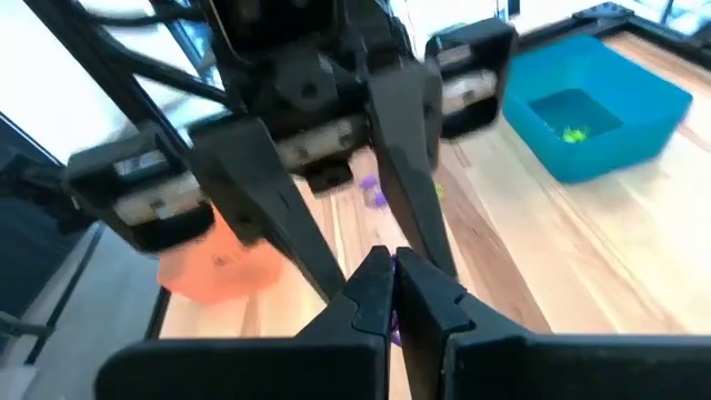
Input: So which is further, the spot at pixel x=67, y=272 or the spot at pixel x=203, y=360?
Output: spot at pixel x=67, y=272
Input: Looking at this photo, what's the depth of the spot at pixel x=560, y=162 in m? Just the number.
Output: 0.374
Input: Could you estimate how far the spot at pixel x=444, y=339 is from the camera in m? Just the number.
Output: 0.060
